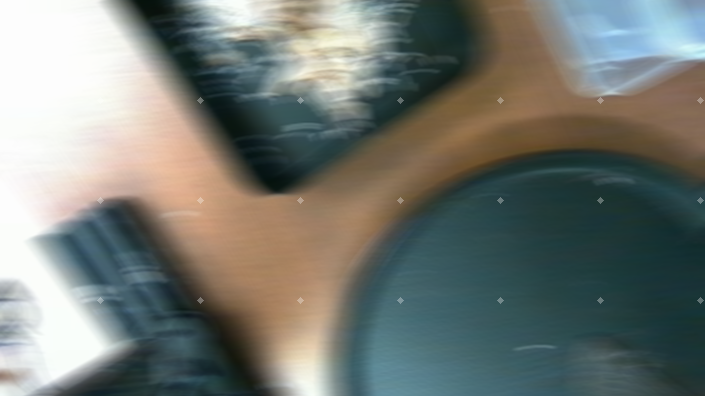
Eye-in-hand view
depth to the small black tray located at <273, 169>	13.2 inches
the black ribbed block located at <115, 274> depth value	13.6 inches
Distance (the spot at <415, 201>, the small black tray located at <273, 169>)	4.5 inches
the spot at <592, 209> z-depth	12.9 inches
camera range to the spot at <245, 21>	12.4 inches
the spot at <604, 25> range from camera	11.8 inches
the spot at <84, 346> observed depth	50.3 inches
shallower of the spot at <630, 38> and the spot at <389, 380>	the spot at <630, 38>
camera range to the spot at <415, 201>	13.3 inches
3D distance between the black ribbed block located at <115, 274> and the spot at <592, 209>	15.0 inches
